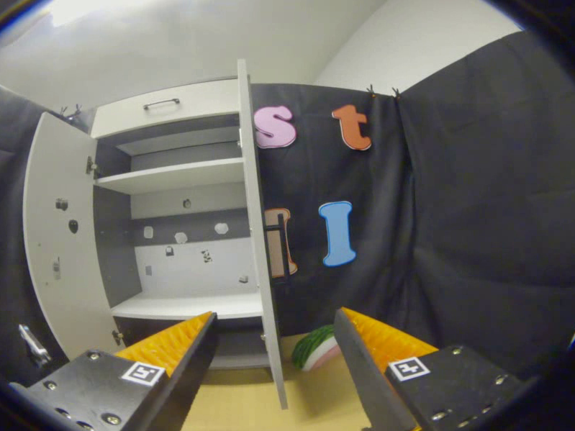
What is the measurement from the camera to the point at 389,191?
1.021 metres

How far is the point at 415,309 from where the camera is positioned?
1.042 m

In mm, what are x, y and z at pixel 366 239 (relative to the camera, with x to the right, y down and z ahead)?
(369, 124, 1024)

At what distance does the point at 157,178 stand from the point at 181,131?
18.9cm

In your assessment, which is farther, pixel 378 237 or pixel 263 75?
pixel 263 75

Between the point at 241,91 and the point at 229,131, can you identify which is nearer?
the point at 241,91

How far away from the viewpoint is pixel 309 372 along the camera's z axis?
0.669 meters

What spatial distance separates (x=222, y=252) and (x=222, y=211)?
0.594ft

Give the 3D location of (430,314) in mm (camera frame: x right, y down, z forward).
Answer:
(757, 578, 933)

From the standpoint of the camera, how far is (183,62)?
151.4 cm

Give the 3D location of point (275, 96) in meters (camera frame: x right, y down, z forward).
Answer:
(-0.046, -0.641, 0.966)

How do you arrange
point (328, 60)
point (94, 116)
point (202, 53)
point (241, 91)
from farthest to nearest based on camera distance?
point (328, 60) → point (202, 53) → point (94, 116) → point (241, 91)

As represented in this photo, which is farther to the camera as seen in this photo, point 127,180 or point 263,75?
point 263,75

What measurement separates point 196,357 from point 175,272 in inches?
32.62

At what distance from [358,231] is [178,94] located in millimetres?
940

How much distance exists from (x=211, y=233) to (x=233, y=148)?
1.254 feet

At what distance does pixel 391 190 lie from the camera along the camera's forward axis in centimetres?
102.0

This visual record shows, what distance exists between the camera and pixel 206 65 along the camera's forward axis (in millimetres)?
1656

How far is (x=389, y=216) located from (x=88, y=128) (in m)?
1.287

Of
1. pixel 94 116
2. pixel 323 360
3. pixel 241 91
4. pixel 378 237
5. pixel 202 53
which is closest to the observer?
pixel 241 91

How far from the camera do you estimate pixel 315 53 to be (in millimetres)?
1715

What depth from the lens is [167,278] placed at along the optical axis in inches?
31.14

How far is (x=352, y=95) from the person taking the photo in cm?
104.7
